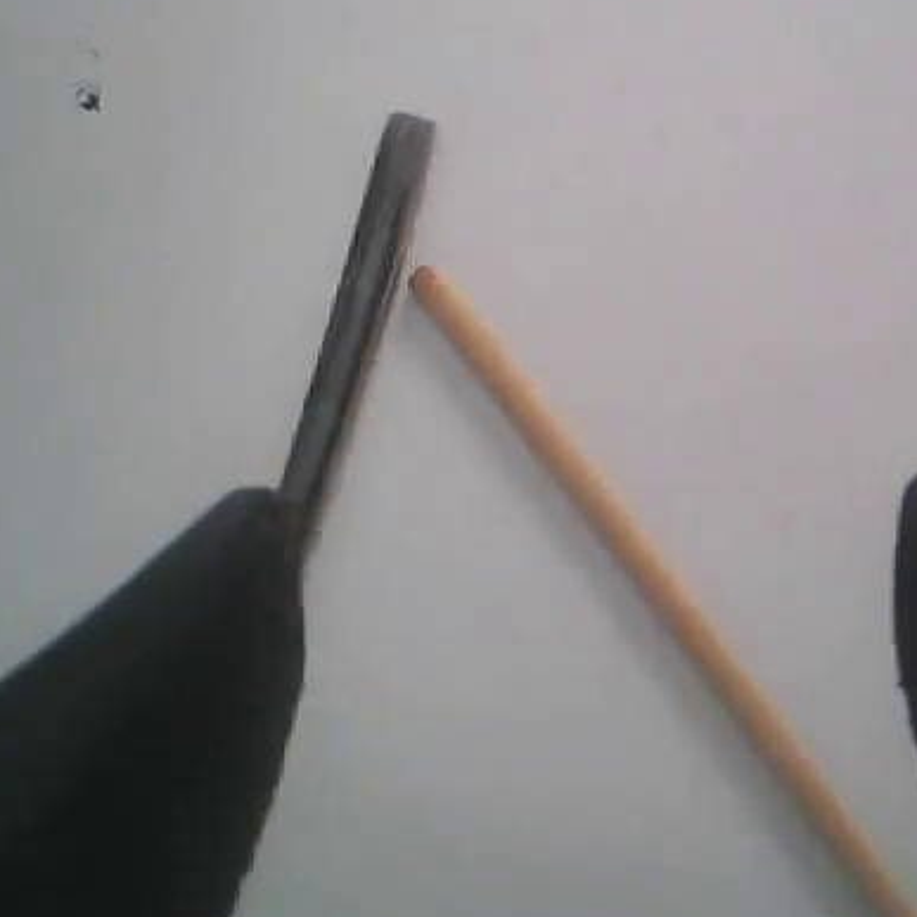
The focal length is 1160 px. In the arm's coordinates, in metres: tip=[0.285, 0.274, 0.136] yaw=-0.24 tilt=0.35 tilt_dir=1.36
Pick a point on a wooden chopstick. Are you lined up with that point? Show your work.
Wooden chopstick: at (636, 548)
Going straight down, the gripper lands at: (578, 471)
Error right in the image ≈ 0.012 m
Error up in the image ≈ -0.017 m
Image right, in the arm's axes = (cos(yaw), sin(yaw)) = (cos(-0.24), sin(-0.24)) = (0.971, -0.238)
Image up, in the arm's axes = (-sin(yaw), cos(yaw)) = (0.238, 0.971)
Move = error right * image right + error up * image up = 0.012 * (0.971, -0.238) + (-0.017) * (0.238, 0.971) = (0.008, -0.019) m
Target = tip + move = (0.285, 0.274) + (0.008, -0.019) = (0.293, 0.255) m
Distance to move = sqrt(0.008^2 + (-0.019)^2) = 0.021 m
Lined up (within 0.02 m)? 0.021 >= 0.02, so no
